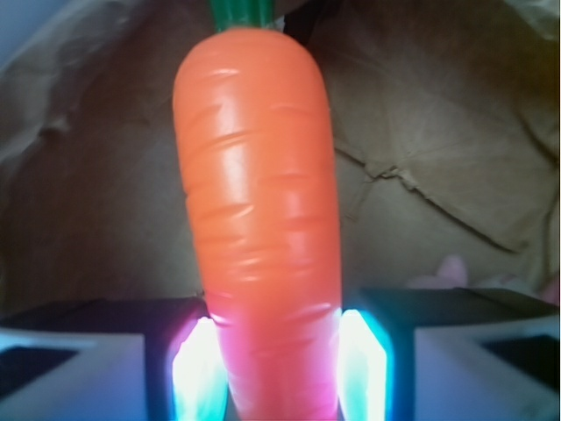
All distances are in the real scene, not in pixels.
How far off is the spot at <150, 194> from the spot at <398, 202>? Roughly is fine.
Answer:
about 124 millimeters
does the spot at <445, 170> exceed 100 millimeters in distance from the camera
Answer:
yes
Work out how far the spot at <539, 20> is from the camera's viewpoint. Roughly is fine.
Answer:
about 96 millimeters
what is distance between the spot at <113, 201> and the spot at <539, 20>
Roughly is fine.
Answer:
about 197 millimeters
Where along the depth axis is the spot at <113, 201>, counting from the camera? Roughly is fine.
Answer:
about 130 millimeters
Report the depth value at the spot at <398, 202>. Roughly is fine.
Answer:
about 143 millimeters
